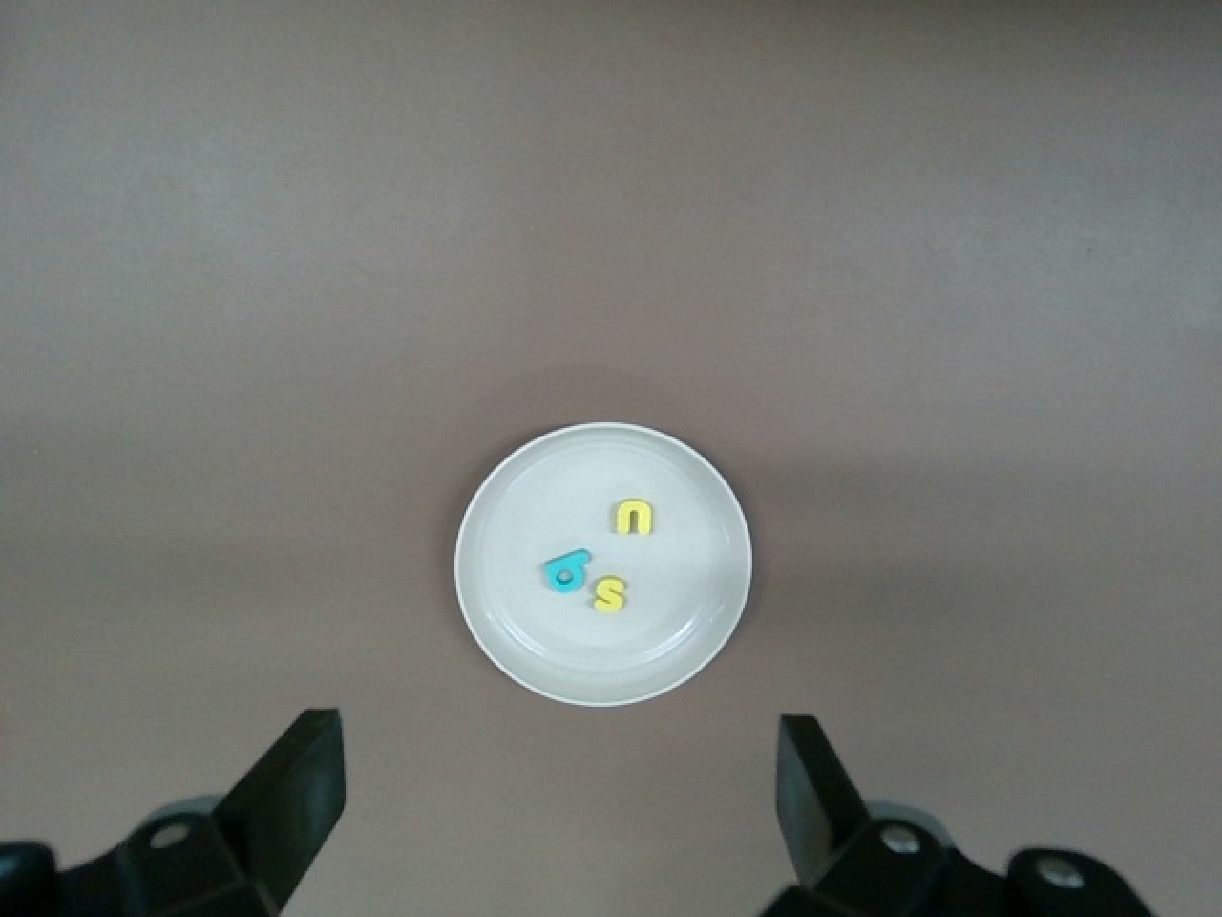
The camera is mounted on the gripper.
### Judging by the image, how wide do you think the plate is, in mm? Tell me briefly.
Around 197 millimetres, I'd say.

